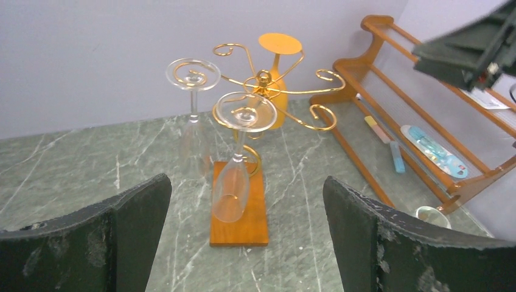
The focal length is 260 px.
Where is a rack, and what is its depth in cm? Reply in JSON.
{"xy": [454, 191], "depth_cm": 52.9}
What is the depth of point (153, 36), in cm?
61.0
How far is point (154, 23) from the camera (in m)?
0.589
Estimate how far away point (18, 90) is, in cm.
58.5
